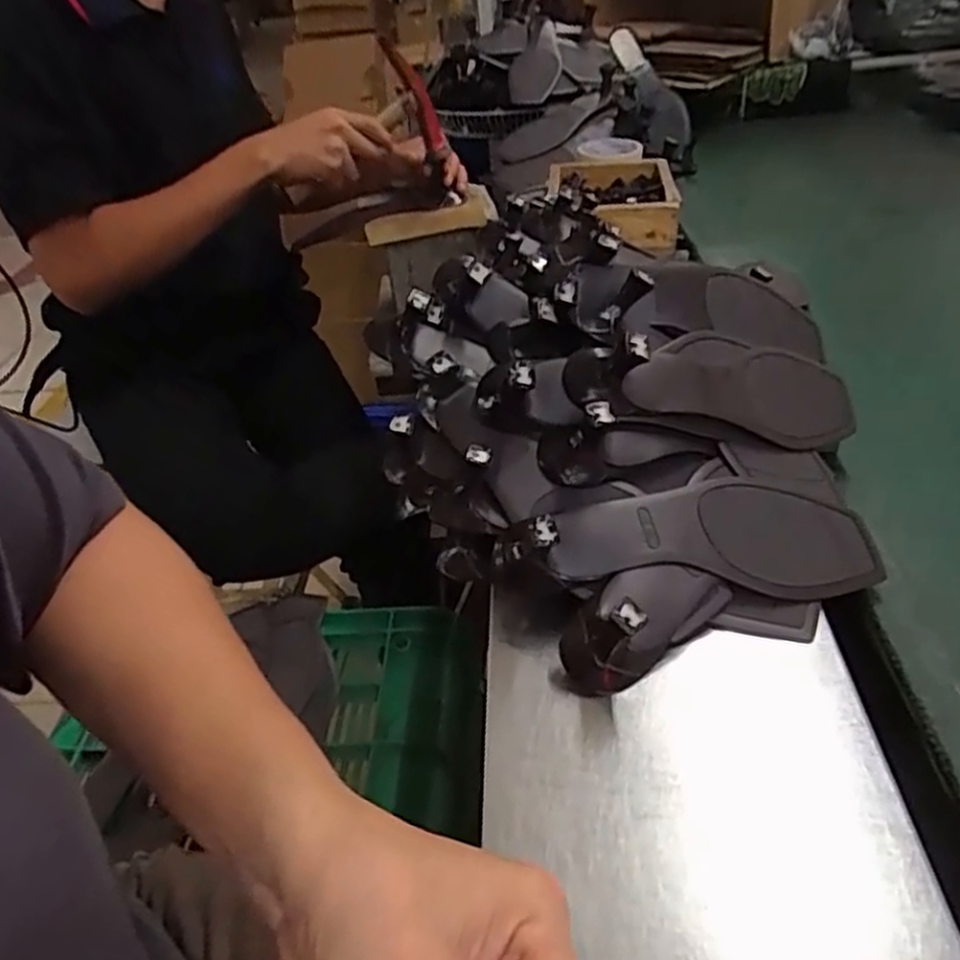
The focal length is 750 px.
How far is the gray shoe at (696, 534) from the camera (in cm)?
46.3
